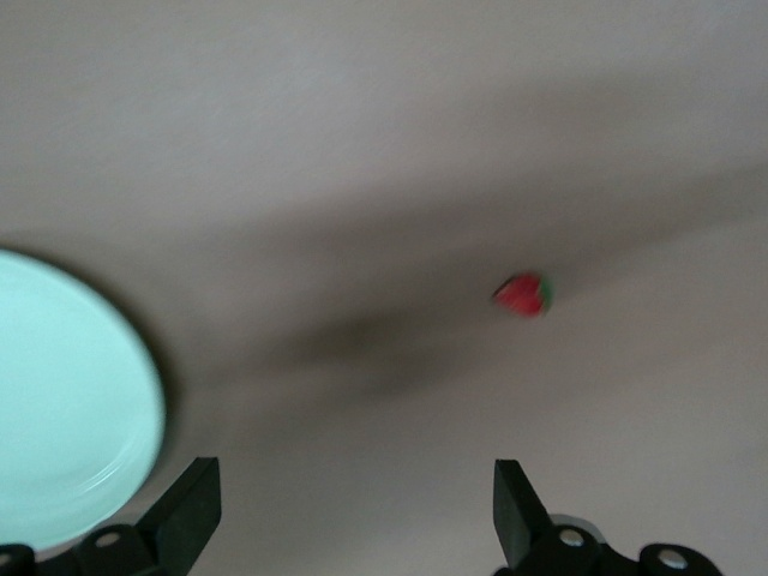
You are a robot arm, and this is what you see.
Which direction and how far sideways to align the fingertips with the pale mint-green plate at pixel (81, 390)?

Something like 18.7 centimetres left.

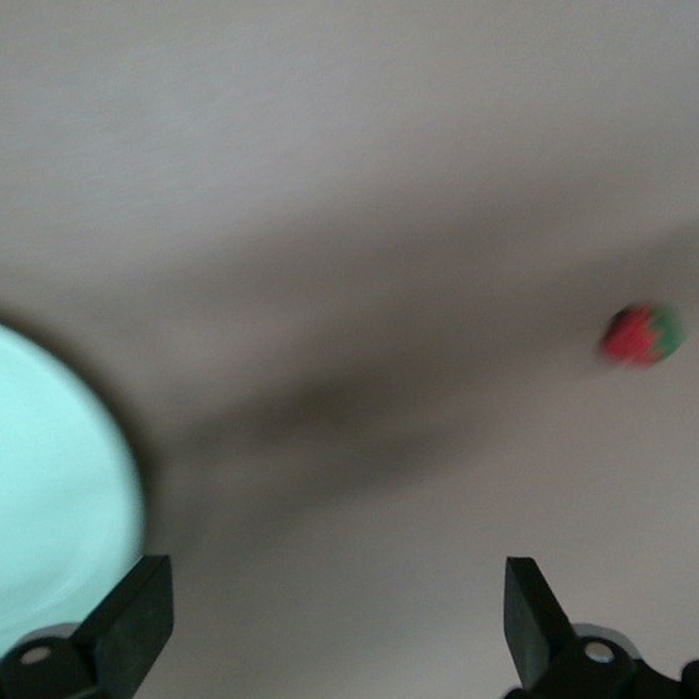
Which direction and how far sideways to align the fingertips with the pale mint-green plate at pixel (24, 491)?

Something like 15.9 centimetres left.

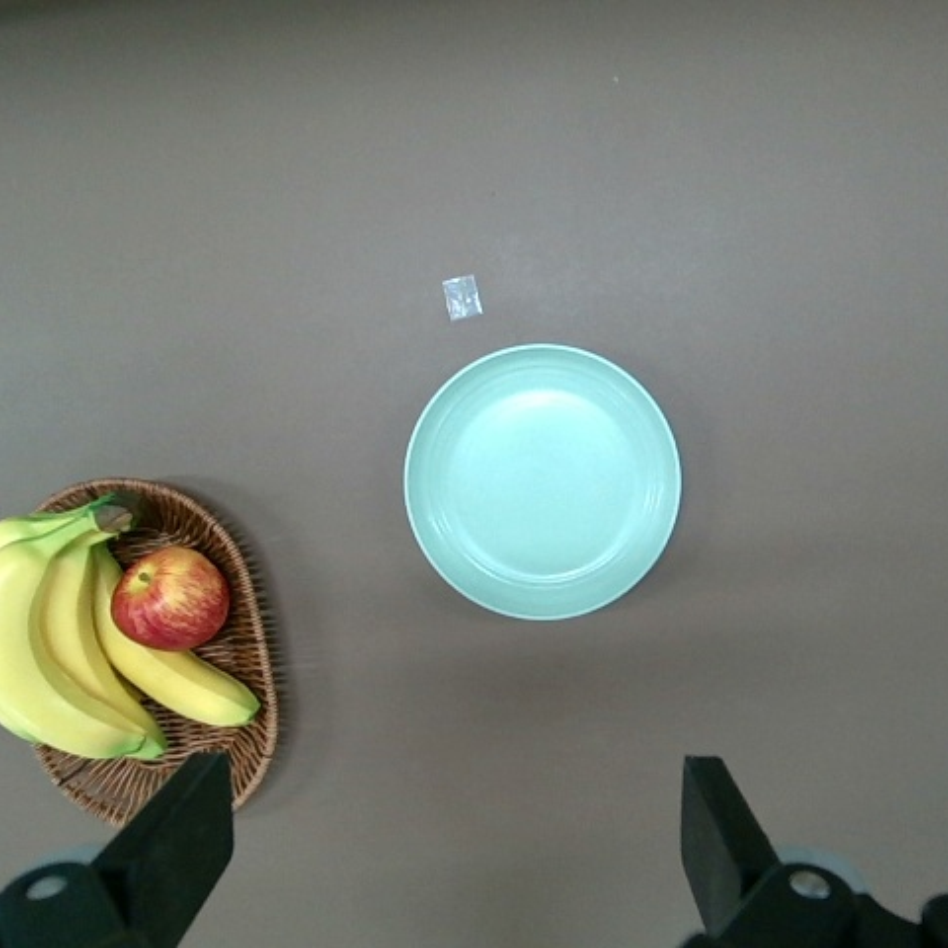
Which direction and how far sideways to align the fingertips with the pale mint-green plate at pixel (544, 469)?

Something like 3.6 centimetres right.

